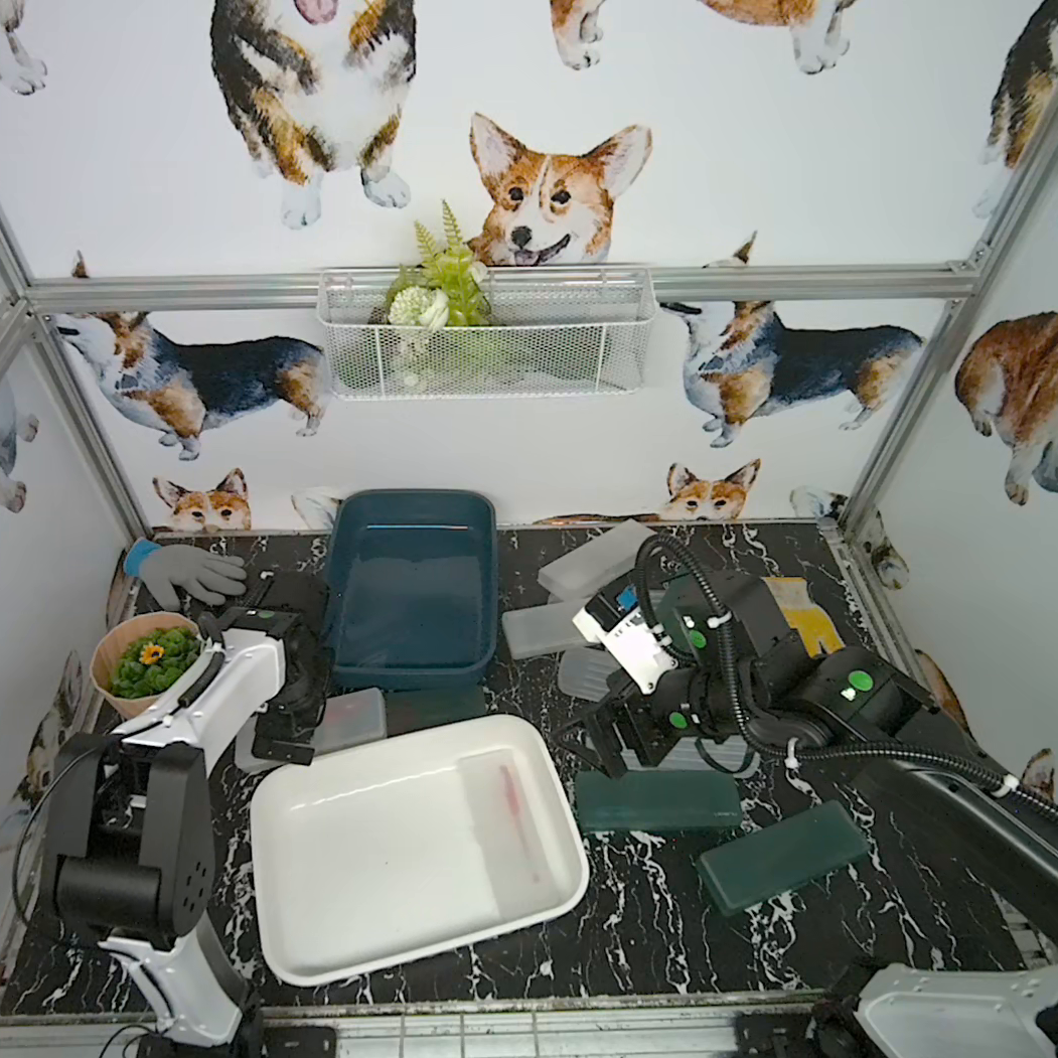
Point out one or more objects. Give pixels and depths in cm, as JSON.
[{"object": "grey work glove", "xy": [171, 570], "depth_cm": 118.5}]
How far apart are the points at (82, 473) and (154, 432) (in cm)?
12.3
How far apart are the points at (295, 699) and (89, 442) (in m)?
0.585
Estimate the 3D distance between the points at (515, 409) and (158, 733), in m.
0.766
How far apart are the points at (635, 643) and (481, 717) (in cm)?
34.1
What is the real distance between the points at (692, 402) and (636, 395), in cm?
22.2
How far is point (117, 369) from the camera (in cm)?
104.3
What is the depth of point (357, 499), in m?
1.199
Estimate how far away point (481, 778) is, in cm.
93.9
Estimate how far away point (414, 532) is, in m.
1.234
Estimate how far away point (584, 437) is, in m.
1.162
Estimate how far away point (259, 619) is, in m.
0.692
